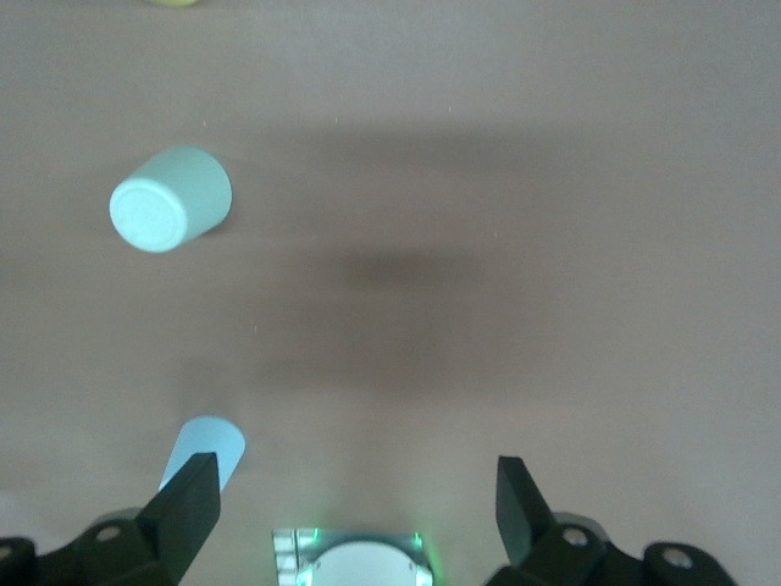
- estimated width of the grey-green cup (meters): 0.067
- depth reading for the grey-green cup (meters): 0.334
